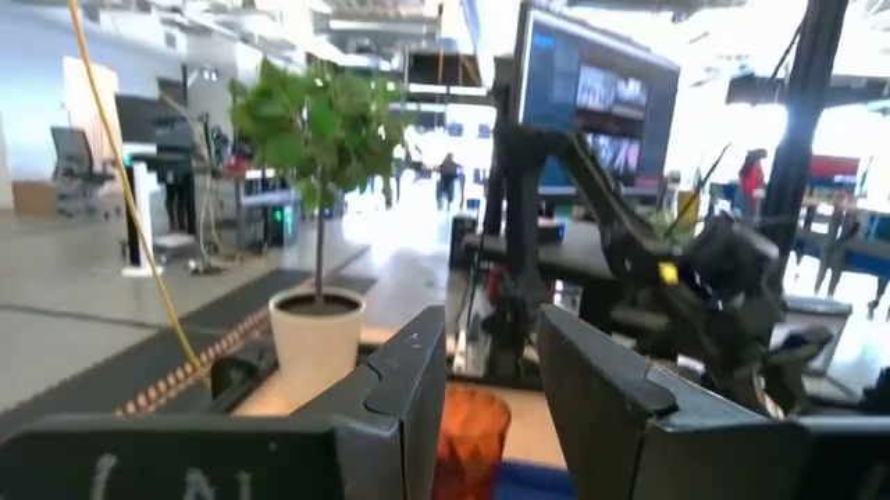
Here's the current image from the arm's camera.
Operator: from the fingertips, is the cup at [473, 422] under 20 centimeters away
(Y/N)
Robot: N
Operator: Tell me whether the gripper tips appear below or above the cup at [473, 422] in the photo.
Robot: above
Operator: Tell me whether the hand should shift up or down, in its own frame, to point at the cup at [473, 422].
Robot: down
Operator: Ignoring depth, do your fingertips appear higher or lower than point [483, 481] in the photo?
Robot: higher
